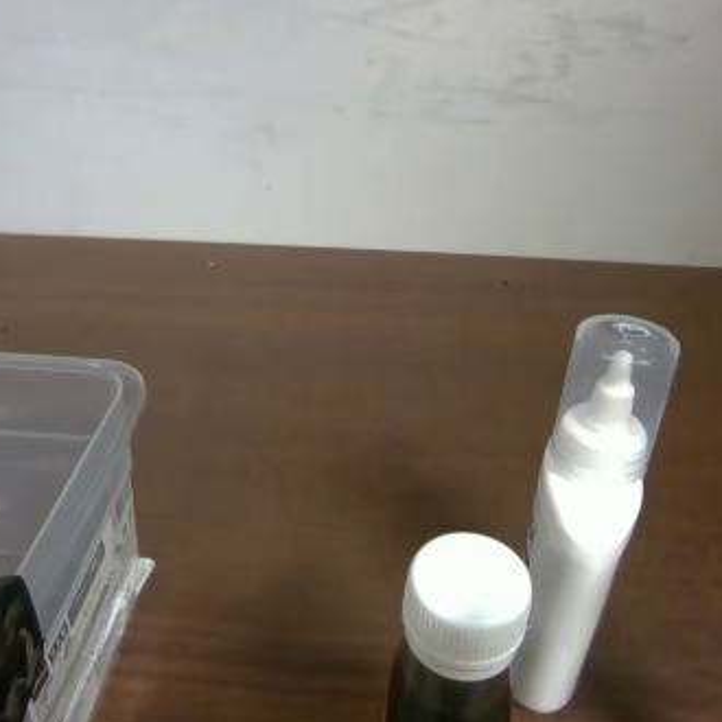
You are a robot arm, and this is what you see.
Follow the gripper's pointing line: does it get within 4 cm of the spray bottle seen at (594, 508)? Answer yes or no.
No
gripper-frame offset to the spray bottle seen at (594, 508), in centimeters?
Right: 6.3 cm, down: 5.8 cm and forward: 10.2 cm
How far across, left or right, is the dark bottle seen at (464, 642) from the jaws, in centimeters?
Right: 1.9 cm
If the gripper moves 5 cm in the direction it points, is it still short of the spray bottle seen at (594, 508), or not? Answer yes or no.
Yes
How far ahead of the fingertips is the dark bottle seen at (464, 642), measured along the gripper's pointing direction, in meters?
0.045 m
